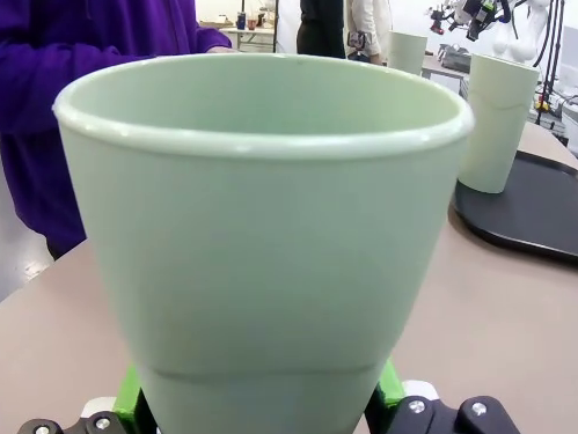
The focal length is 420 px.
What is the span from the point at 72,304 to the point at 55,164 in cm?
30.8

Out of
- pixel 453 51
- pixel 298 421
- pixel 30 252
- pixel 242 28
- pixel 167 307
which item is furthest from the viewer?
pixel 242 28

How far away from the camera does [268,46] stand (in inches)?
140.19

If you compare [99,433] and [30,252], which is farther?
[30,252]

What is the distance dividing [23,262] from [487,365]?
1885 millimetres

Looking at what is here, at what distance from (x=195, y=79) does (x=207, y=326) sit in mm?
67

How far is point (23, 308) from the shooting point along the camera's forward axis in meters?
0.236

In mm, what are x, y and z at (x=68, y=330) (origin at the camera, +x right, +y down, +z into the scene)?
(-135, 70, 227)

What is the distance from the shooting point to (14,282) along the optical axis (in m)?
1.465

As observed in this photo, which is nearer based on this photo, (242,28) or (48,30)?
(48,30)

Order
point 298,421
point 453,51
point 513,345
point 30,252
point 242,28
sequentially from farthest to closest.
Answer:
point 242,28 → point 453,51 → point 30,252 → point 513,345 → point 298,421

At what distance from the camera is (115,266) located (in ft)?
0.213

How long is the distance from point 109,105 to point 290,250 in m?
0.056

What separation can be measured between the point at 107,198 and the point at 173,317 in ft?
0.073

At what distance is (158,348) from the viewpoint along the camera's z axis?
7.2 cm

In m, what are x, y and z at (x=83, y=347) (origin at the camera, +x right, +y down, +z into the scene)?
(-0.119, 0.077, 0.217)

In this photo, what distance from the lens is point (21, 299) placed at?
24.3 centimetres

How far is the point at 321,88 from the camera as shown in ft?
0.356

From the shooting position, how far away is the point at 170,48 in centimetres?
53.7

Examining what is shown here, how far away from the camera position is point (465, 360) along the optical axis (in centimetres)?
23.5

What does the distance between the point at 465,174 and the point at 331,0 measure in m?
1.815

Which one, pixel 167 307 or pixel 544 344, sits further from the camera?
pixel 544 344

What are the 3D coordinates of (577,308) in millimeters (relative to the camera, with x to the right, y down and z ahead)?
(241, 75, 285)
